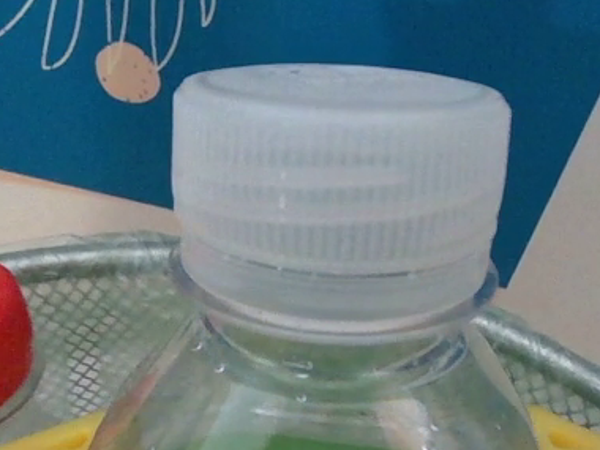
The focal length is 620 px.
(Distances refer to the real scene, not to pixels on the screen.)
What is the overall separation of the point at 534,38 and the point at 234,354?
23.7cm

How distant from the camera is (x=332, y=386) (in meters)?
0.08

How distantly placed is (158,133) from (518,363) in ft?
0.84

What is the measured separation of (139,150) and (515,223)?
0.697 feet

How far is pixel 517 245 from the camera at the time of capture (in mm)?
339

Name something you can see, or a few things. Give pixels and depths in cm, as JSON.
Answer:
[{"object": "white-capped bottle", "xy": [337, 160], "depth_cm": 7.3}]

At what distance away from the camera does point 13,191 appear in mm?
401

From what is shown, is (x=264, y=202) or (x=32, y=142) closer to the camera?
(x=264, y=202)

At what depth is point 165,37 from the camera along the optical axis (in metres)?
0.31

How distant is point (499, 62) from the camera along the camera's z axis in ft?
0.91

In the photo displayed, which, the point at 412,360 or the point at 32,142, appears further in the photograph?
the point at 32,142

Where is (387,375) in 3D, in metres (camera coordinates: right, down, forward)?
(0.011, 0.019, 0.078)

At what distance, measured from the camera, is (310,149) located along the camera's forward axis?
7.3 cm

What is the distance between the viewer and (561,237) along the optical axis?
0.33 m

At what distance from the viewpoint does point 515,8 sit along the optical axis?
0.855 ft

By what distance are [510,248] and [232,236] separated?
0.955ft

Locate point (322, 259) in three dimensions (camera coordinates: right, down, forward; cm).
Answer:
(0.3, 0.4, 7.7)

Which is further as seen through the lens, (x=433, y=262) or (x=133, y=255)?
(x=133, y=255)
